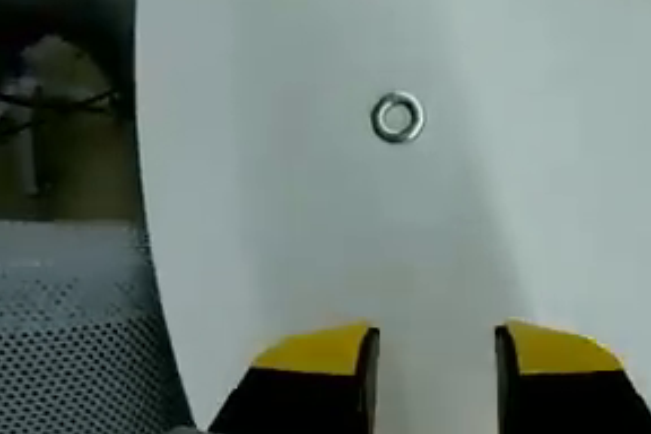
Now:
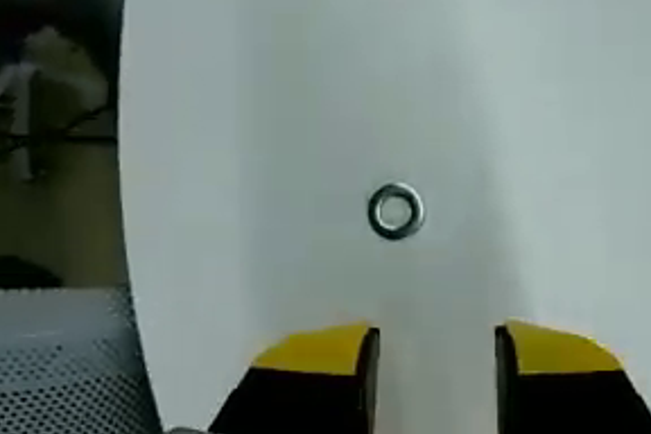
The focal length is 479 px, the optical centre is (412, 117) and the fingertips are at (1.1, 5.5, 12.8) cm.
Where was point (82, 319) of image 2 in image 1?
[98, 256]
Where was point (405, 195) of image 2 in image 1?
[405, 103]
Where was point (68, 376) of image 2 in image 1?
[79, 318]
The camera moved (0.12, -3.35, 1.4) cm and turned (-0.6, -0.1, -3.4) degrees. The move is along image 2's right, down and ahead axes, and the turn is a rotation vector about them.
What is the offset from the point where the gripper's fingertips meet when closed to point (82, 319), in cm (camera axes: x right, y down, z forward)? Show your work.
Same point in image 1: (98, 256)
Lens distortion: too large to triangulate
Depth ≈ 14.7 cm
Right of the camera ≈ -13.4 cm
Down from the camera ≈ 8.2 cm
From the fingertips = (right, down, depth) − fingertips = (-13.4, 8.2, 14.7) − (1.1, 5.5, 12.8) = (-14.5, 2.7, 1.9) cm
Between the fingers? no
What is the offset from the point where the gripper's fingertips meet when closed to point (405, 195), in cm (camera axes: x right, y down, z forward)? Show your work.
Same point in image 1: (405, 103)
Lens distortion: small
Without the rotation = (405, 103) rotated by (0.6, 0.1, 3.4) degrees = (407, 98)
Disparity in y = 98 − 195 = -97 px
Pixels from centre = 98 − 117 = -19 px
Depth = (focal length × move down − pixels from centre × move ahead) / disparity = (479 × (-3.35) − (-19) × 1.4) / (-97) = (-1604.65 − (-26.6)) / (-97) = -1578.05 / (-97) = 16.3 cm
Right of the camera = (x − centre x) × depth / focal length = (405 − 412) × 16.3 / 479 = -0.2 cm
Down from the camera = (y − centre y) × depth / focal length = (195 − 117) × 16.3 / 479 = 2.7 cm
From the fingertips = (right, down, depth) − fingertips = (-0.2, 2.7, 16.3) − (1.1, 5.5, 12.8) = (-1.3, -2.8, 3.5) cm
Between the fingers? no
